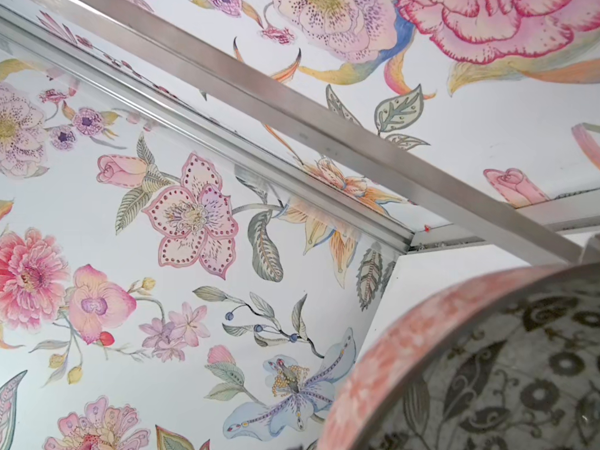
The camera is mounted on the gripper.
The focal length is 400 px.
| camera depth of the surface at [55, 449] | 55 cm |
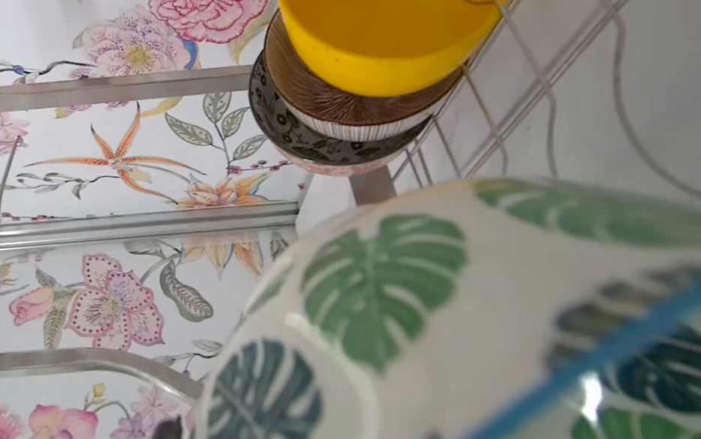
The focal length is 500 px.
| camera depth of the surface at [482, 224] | 7 cm |
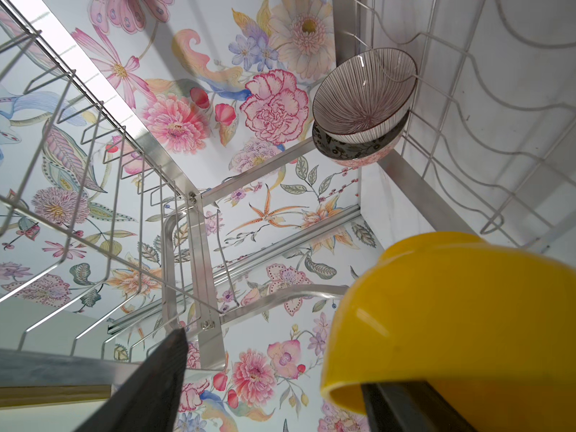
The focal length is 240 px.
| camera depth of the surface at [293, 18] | 36 cm |
